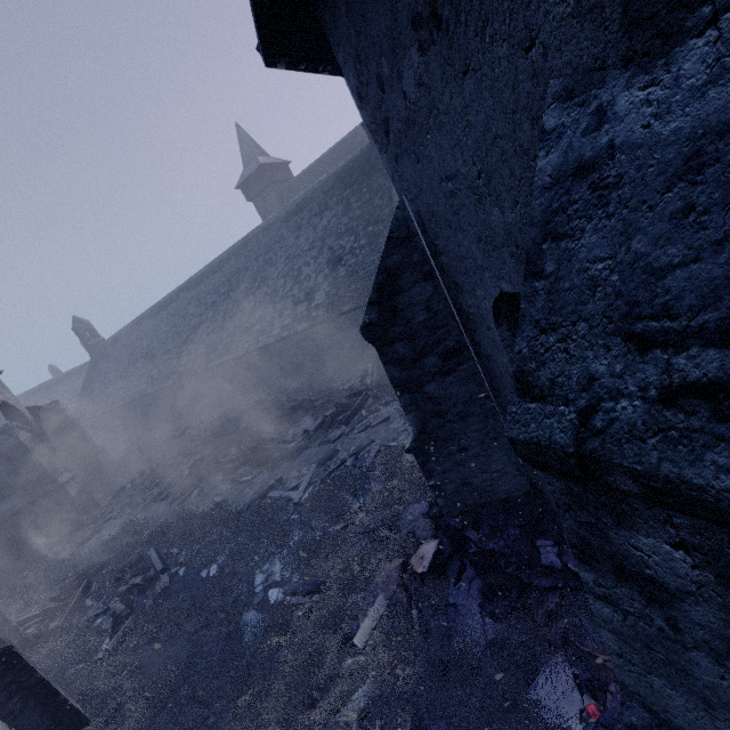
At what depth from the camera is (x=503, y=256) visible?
2.83 metres

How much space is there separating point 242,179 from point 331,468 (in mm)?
34478

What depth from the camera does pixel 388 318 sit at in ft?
14.9

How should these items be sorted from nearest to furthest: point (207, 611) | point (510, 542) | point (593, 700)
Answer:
point (593, 700), point (510, 542), point (207, 611)

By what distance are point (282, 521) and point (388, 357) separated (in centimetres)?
560

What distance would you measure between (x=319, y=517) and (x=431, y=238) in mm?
6680

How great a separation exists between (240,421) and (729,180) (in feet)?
60.1

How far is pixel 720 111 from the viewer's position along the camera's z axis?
1.05 metres

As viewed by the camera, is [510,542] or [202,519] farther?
[202,519]

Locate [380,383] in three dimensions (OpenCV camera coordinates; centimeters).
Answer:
(57, 70, 1362)

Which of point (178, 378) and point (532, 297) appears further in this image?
point (178, 378)

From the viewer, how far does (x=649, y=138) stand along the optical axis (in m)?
1.21

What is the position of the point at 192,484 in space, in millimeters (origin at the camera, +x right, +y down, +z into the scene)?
(-6743, 4651, 14242)

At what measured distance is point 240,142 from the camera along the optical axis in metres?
35.3

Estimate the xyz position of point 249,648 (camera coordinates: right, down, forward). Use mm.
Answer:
(-1955, 4787, 6164)

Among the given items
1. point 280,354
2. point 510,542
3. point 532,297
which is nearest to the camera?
point 532,297

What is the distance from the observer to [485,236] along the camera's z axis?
9.64 ft

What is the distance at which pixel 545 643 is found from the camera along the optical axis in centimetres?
419

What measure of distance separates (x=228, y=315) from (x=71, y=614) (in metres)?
16.5

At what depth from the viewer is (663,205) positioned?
1.13 metres

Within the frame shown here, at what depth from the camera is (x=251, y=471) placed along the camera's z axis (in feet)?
41.2

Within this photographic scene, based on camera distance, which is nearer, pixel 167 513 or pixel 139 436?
pixel 167 513

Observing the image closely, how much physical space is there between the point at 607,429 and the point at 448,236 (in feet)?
9.46
